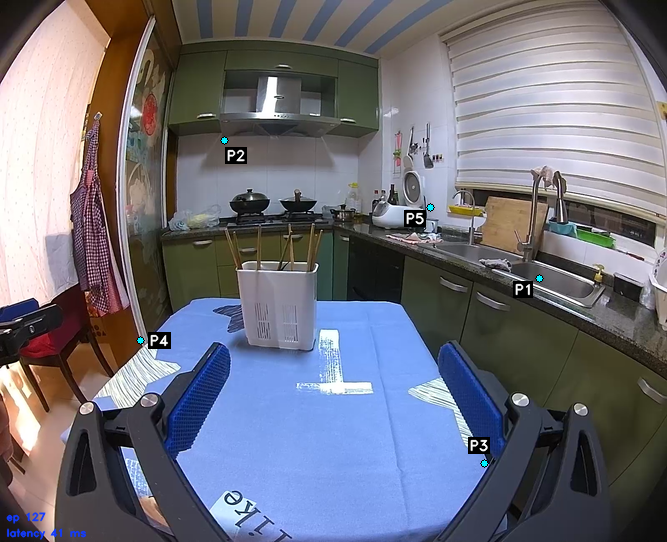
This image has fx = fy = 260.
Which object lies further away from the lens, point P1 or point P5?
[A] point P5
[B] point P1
[A] point P5
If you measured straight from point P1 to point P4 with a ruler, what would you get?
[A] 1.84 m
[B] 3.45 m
[A] 1.84 m
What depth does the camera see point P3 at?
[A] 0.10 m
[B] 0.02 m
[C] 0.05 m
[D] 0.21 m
[D] 0.21 m
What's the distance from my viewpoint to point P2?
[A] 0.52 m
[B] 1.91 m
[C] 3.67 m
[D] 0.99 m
[B] 1.91 m
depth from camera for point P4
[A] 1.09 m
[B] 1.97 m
[A] 1.09 m
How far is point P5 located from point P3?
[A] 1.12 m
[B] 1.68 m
[B] 1.68 m
